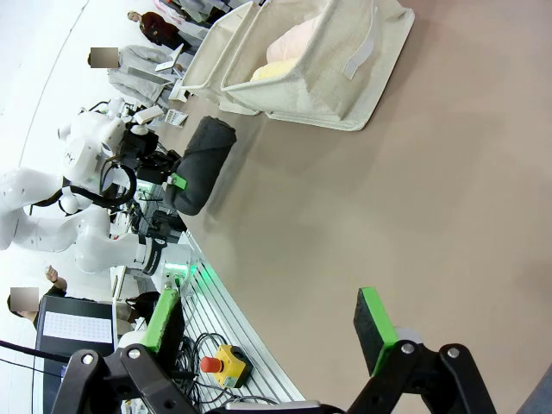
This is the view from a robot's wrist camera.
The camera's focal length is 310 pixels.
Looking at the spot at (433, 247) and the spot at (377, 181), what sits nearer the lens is the spot at (433, 247).
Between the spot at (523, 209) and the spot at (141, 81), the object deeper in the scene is the spot at (141, 81).
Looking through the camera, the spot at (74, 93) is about 390.6 cm away.
